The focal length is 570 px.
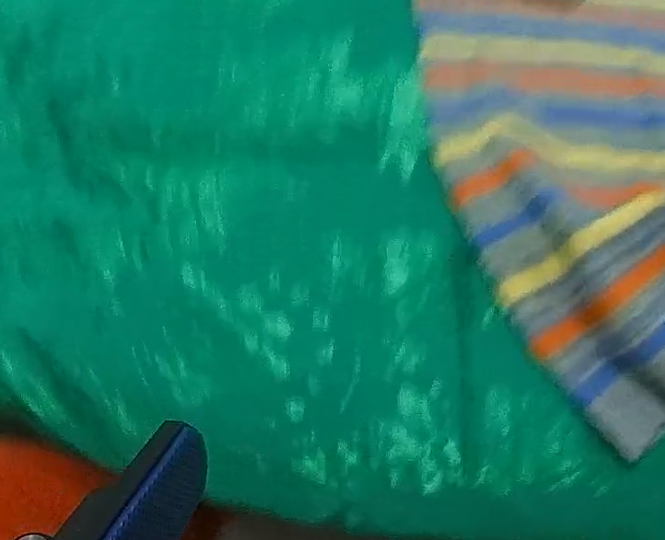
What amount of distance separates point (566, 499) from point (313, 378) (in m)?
0.114

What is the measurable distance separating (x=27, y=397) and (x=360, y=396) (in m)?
0.179

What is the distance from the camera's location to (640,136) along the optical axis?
241 millimetres

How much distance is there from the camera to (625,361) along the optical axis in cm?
19.2

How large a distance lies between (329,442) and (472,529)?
0.223 ft

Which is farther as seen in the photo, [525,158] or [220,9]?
[220,9]

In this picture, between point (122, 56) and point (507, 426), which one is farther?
point (122, 56)

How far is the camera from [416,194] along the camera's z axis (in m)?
0.260

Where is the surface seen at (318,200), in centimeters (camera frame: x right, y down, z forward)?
(-0.7, -3.4, 27.3)

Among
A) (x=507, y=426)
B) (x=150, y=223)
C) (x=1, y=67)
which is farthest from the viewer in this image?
(x=1, y=67)

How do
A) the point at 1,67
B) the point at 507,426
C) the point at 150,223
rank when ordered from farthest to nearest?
the point at 1,67
the point at 150,223
the point at 507,426

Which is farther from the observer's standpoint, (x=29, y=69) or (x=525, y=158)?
(x=29, y=69)

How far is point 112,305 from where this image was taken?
27.0 centimetres

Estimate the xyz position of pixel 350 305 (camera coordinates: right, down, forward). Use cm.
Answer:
(0.8, 1.5, 24.2)

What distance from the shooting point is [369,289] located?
24.3cm

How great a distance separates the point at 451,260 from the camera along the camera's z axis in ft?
0.784

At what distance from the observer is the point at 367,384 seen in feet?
0.740

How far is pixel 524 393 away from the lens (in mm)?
208

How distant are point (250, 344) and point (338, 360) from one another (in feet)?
0.132

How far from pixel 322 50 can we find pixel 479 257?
0.172 metres

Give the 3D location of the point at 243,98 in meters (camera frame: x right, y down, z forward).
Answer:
(-0.055, -0.099, 0.320)

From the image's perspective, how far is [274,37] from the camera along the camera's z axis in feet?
1.126

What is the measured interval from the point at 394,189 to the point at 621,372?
132 millimetres
